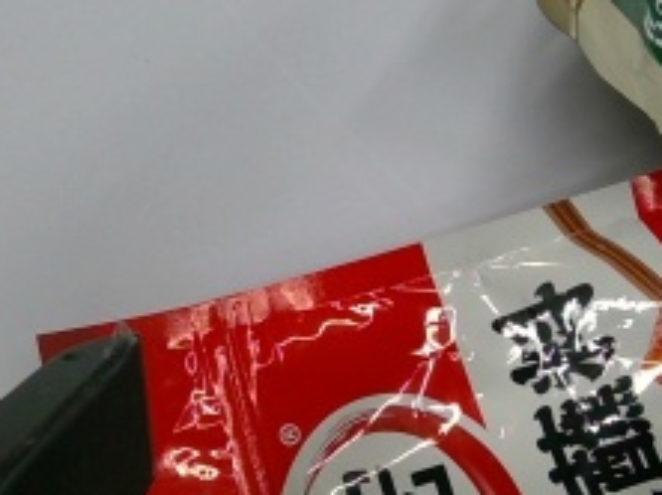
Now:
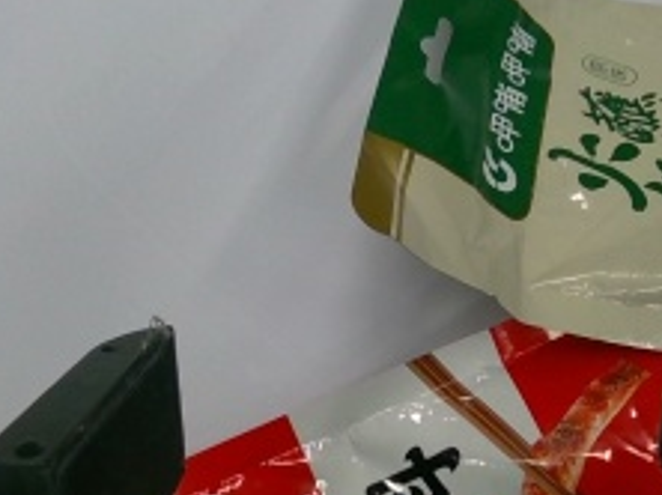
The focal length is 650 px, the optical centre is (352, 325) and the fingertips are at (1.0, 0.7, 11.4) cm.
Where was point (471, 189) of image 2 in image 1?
[634, 31]
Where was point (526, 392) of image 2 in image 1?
out of view
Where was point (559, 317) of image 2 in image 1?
out of view
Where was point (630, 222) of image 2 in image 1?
out of view
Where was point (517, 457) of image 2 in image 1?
[652, 294]
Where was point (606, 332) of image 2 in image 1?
out of view
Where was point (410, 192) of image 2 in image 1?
[582, 15]
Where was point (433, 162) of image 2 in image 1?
out of view
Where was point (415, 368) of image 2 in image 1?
[552, 213]
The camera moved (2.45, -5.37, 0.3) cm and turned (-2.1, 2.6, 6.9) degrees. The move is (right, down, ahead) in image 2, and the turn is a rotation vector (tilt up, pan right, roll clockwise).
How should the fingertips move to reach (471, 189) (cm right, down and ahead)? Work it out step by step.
In image 1: (634, 31)
Lens distortion: small
Without the rotation = (634, 31) rotated by (2.1, -2.6, -6.9) degrees = (566, -23)
Parallax in y = -23 - 189 = -212 px
Pixels from centre = -23 - 325 = -348 px
Depth = (focal length · move down - pixels from centre · move ahead) / parallax = (650 · (-5.37) - (-348) · 0.3) / (-212) = (-3490.5 - (-104.4)) / (-212) = -3386.1 / (-212) = 16.0 cm
Right of the camera = (x - centre x) · depth / focal length = (471 - 352) · 16.0 / 650 = 2.9 cm
Down from the camera = (y - centre y) · depth / focal length = (189 - 325) · 16.0 / 650 = -3.3 cm
From the fingertips = (right, down, depth) - fingertips = (2.9, -3.3, 16.0) - (1.0, 0.7, 11.4) = (1.9, -4.0, 4.6) cm
Would the fingertips close on that exact spot? no
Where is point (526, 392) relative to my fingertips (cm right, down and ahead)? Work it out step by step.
In image 1: out of view, so can't triangulate
Depth by eye ≈ 16.3 cm
Right of the camera = (x - centre x) · depth / focal length = (526 - 352) · 16.3 / 650 = 4.4 cm
Down from the camera = (y - centre y) · depth / focal length = (392 - 325) · 16.3 / 650 = 1.7 cm
From the fingertips = (right, down, depth) - fingertips = (4.4, 1.7, 16.3) - (1.0, 0.7, 11.4) = (3.4, 1.0, 4.9) cm
Would the fingertips close on that exact spot? no
